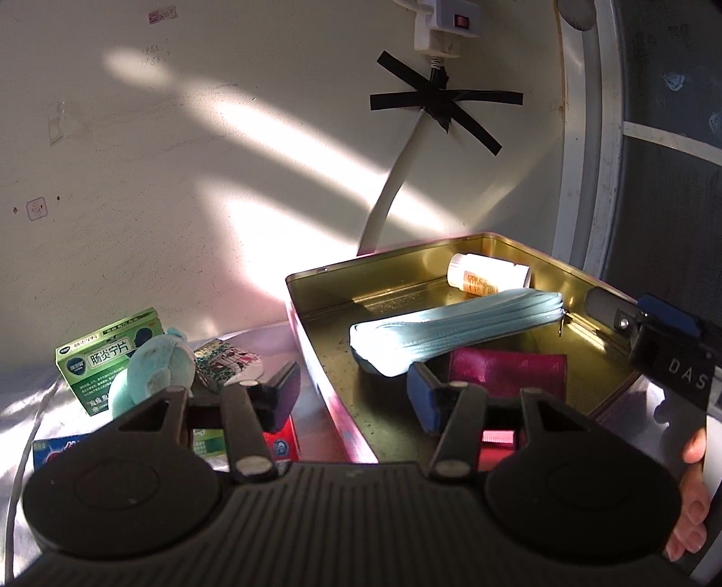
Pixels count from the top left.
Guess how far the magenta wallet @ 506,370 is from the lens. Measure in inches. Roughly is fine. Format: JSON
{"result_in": 9}
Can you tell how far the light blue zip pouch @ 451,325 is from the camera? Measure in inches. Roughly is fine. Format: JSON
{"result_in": 10}
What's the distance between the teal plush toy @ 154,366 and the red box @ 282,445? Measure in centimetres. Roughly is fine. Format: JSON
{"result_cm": 12}
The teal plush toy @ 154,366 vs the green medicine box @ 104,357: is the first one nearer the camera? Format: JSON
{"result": true}
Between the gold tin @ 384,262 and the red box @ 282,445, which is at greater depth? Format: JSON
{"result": "gold tin"}
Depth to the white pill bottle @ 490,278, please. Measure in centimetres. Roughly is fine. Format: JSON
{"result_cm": 39}
